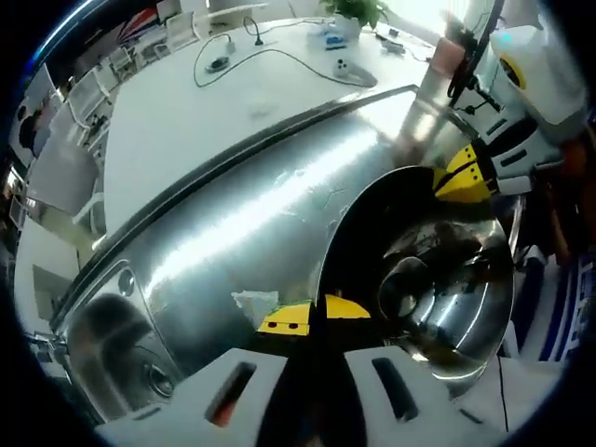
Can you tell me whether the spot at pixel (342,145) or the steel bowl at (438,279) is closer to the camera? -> steel bowl at (438,279)
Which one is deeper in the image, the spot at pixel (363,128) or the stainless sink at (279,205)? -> spot at pixel (363,128)
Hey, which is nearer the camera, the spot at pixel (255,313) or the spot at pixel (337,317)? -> spot at pixel (337,317)
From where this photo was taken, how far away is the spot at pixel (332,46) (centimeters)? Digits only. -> 54.0
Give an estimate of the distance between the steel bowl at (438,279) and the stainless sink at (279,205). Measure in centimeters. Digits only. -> 19.3
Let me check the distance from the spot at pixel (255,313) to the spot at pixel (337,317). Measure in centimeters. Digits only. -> 12.2
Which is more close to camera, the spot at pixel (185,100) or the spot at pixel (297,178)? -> spot at pixel (297,178)
